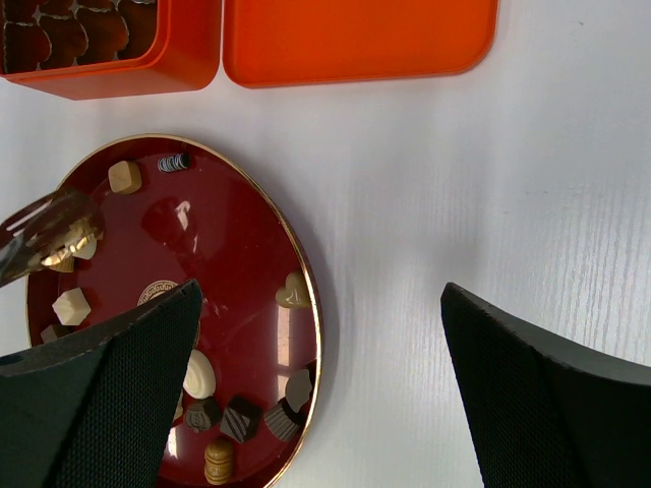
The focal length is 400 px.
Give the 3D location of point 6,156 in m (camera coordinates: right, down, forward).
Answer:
(-0.334, -0.091, 0.410)

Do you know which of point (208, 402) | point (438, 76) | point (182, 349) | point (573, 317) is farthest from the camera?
point (208, 402)

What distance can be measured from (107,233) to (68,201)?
0.055 metres

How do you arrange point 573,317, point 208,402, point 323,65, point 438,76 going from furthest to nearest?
point 208,402
point 323,65
point 438,76
point 573,317

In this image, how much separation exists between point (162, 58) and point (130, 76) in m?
0.042

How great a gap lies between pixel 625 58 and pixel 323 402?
27.5 centimetres

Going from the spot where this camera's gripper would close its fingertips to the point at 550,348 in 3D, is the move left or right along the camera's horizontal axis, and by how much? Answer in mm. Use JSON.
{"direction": "right", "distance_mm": 52}

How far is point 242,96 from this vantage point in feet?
0.977

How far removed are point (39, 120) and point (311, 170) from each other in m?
0.302

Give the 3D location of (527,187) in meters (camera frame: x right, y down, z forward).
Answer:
(0.115, -0.032, 0.228)

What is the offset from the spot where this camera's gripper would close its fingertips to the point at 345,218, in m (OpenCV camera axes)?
(0.015, -0.035, 0.122)

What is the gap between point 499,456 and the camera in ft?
0.326

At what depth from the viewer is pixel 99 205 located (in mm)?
355

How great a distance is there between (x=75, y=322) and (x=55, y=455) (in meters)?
0.353

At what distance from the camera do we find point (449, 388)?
250 mm

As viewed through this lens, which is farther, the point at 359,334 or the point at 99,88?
the point at 99,88

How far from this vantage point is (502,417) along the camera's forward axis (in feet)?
0.321

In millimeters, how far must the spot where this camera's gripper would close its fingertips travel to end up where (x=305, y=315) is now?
136

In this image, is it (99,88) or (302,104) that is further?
(99,88)

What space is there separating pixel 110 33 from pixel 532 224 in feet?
1.044

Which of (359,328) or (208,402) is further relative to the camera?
(208,402)

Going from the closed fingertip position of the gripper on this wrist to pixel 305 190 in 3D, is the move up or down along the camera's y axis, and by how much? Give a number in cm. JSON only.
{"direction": "up", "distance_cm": 5.5}

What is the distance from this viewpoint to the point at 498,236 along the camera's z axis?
0.771 ft

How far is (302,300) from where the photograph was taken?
0.273 m

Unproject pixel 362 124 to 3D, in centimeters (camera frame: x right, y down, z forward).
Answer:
(2.3, -7.9, 26.3)

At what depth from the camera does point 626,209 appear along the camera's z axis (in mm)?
210

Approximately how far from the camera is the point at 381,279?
0.865 ft
